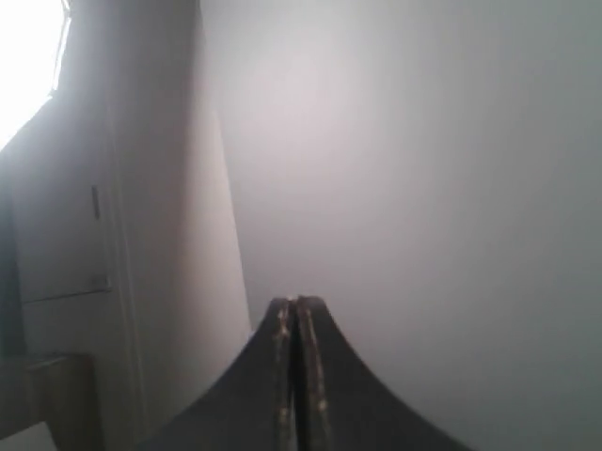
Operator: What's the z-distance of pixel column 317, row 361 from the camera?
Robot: 8.4 cm
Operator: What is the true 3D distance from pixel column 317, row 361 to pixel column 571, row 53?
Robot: 36.4 cm
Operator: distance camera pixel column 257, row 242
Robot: 59.5 cm
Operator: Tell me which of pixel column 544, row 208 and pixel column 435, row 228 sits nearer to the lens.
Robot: pixel column 544, row 208
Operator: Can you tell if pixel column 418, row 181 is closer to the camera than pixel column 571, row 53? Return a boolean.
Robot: false
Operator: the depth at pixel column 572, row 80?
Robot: 35.2 cm
